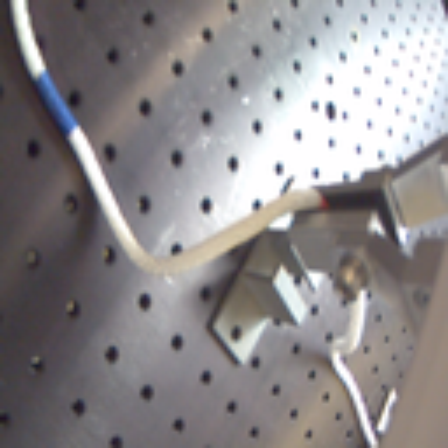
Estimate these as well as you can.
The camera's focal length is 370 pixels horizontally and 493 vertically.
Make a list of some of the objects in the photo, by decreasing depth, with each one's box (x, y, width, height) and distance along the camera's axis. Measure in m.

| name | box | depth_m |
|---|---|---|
| metal bracket | [214, 231, 94, 133] | 0.190 |
| white cable | [10, 0, 312, 276] | 0.129 |

